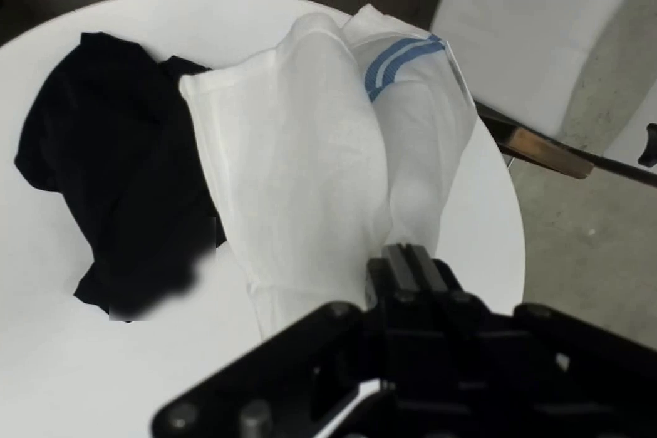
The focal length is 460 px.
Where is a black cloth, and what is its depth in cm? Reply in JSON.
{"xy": [108, 152], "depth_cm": 47.4}
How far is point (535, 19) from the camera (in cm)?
91.6
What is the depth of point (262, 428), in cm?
8.6
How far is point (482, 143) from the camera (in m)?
0.620
